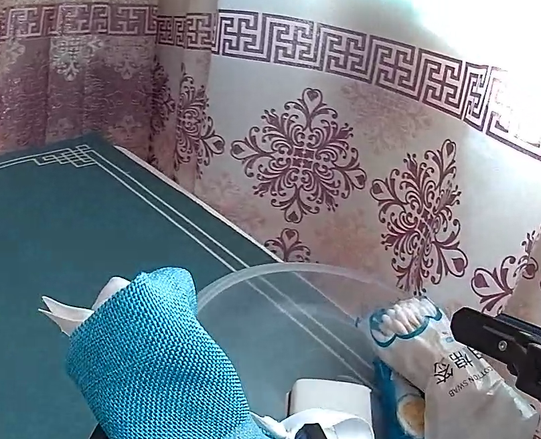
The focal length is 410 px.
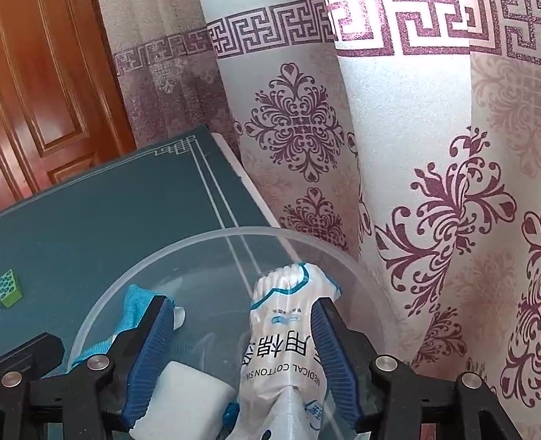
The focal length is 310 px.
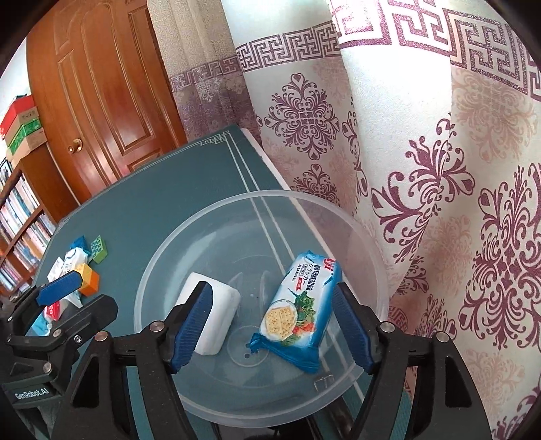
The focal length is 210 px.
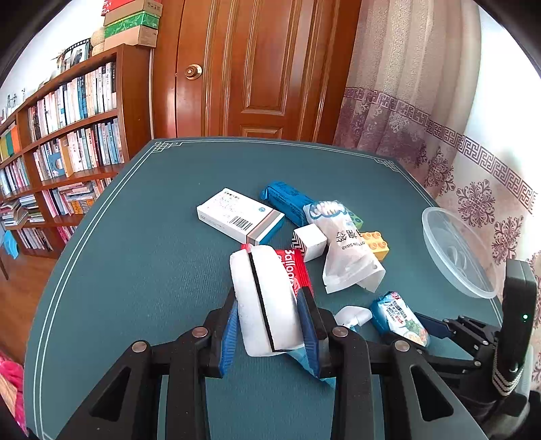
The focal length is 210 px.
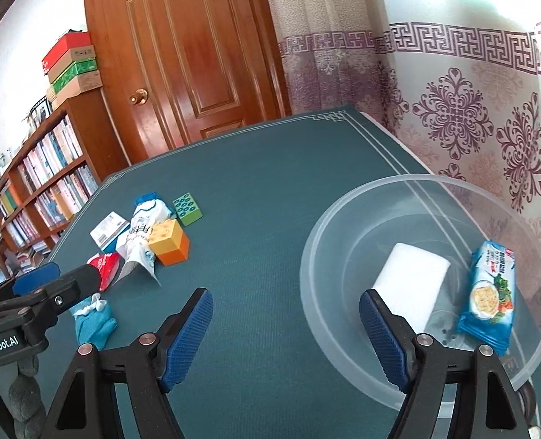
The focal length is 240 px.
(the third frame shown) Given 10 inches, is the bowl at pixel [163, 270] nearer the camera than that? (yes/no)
Yes.
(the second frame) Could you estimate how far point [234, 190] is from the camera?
The depth is 15.5 inches.
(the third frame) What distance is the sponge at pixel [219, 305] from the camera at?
That's 5.8 inches.
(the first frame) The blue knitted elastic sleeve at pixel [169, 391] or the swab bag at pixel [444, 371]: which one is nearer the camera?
Should be the blue knitted elastic sleeve.
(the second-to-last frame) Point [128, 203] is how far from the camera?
The depth is 11.2 inches.
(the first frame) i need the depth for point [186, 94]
Its depth is about 20.1 inches.
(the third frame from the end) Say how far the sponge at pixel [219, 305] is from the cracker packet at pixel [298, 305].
Straight line: 2.3 inches.
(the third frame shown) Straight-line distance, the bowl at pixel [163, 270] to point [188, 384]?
The distance is about 4.8 inches.
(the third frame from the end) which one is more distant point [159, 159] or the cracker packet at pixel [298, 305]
I think point [159, 159].
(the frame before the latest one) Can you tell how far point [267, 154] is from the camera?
The depth is 17.8 inches.
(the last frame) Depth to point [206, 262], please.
Looks like 9.6 inches.
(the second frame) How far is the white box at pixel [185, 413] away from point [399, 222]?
Around 6.0 inches, point to point.
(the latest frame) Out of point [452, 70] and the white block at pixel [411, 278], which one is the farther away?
It's point [452, 70].
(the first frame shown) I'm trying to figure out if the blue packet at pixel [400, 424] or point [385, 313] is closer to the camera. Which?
It looks like the blue packet at pixel [400, 424] is nearer.
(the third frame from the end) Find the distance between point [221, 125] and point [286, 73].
They're about 13.6 inches apart.
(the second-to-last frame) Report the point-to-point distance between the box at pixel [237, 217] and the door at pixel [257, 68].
About 30.2 inches.
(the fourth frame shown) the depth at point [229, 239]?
About 10.2 inches.
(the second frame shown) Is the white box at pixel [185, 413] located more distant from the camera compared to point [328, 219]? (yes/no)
No.
